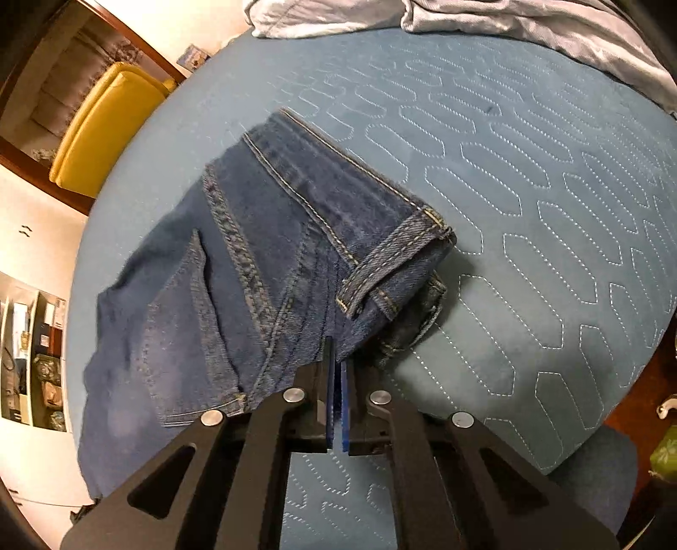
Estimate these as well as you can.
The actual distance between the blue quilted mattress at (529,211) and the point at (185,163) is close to 16.7 inches.
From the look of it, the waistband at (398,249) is 4.1 inches from the camera.
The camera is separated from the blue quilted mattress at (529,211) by 4.6 inches.
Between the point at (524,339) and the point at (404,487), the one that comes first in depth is the point at (404,487).
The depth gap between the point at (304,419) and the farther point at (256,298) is 3.1 inches.
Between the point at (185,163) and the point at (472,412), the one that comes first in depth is the point at (472,412).
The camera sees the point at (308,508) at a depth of 4.5 inches.
